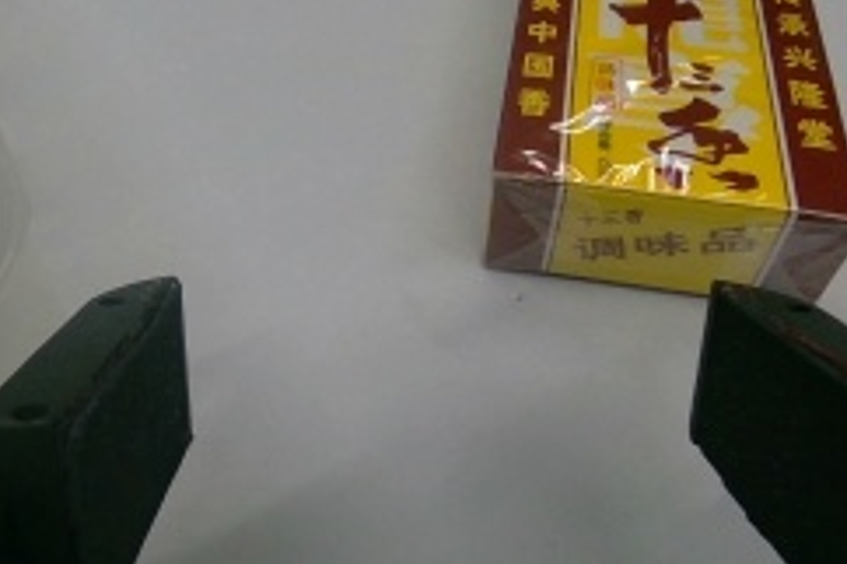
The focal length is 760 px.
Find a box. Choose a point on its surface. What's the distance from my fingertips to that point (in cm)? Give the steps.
Where the fingertips would meet: at (432, 334), depth ≈ 11.4 cm
Box: at (673, 169), depth ≈ 12.5 cm
Ahead = object depth − fingertip depth = 12.5 − 11.4 = 1.1 cm
Right of the fingertips ≈ 4.1 cm
Down from the fingertips ≈ -2.6 cm
Straight-line distance = √(ahead² + right² + down²) = √(1.1² + 4.1² + (-2.6)²) = 5.0 cm
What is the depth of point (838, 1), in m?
0.194
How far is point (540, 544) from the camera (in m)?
0.114
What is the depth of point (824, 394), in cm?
7.5
